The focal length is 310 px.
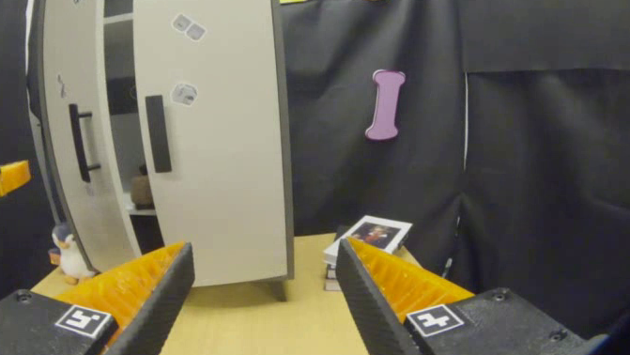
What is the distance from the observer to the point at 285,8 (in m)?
0.954

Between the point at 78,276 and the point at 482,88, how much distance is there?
5.100 ft

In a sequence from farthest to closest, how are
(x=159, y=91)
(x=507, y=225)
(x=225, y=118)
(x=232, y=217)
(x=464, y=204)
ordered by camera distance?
(x=464, y=204) > (x=507, y=225) > (x=232, y=217) > (x=225, y=118) > (x=159, y=91)

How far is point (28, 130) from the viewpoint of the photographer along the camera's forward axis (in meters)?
0.807

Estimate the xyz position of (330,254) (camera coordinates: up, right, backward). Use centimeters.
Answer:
(-24.3, 4.7, -81.0)

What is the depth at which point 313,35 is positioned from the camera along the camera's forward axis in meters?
1.004

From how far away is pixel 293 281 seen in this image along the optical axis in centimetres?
80.8

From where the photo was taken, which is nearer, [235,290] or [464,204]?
[235,290]

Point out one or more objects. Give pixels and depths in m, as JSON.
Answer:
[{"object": "shoe", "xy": [141, 189], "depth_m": 0.539}, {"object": "desk", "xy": [258, 347], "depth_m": 0.563}]

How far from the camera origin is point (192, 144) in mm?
479

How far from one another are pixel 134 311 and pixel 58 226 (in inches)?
33.93

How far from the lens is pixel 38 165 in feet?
2.931

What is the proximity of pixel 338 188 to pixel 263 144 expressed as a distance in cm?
67.0

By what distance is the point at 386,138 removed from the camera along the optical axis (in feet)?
3.730

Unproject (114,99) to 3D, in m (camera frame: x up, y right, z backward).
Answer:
(0.242, -0.579, -0.704)

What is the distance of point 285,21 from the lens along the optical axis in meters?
0.967

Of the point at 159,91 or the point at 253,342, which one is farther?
the point at 253,342

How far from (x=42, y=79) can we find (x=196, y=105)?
14.65 inches
